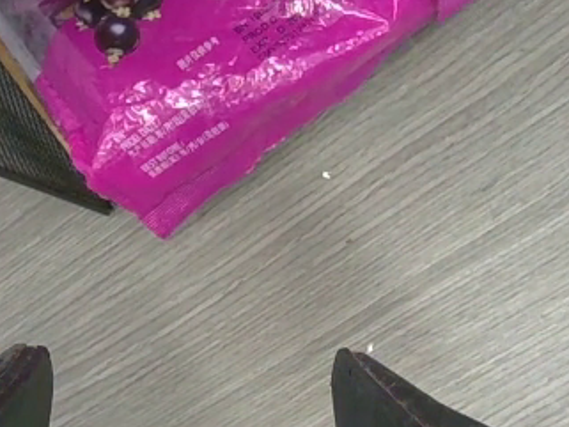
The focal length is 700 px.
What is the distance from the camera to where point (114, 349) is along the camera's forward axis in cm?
30.3

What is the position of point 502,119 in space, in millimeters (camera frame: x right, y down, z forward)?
(84, -36, 284)

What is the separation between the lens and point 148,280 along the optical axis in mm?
304

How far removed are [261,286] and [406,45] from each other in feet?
0.376

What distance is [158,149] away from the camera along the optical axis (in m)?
0.242

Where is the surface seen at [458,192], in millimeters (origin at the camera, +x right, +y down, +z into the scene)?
(67, -8, 283)

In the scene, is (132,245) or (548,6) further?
(132,245)

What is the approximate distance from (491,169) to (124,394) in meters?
0.179

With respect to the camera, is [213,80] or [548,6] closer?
[213,80]

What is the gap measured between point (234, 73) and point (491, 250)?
0.399ft

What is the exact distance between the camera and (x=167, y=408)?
294 millimetres

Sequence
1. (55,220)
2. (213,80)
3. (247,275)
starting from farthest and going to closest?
(55,220)
(247,275)
(213,80)

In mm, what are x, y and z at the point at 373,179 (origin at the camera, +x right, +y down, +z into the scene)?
(35, -13, 291)

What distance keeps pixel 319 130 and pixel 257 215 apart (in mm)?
44

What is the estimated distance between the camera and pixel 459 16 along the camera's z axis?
29.4 centimetres

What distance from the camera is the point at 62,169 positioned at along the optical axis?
0.284m

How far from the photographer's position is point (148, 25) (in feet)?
0.770

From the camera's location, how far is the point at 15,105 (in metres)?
0.292

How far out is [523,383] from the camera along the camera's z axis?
268 millimetres

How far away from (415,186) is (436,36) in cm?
6.1

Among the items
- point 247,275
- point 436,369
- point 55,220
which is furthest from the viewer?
point 55,220

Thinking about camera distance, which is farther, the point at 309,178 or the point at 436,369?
the point at 309,178

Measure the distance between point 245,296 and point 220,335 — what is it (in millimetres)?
20
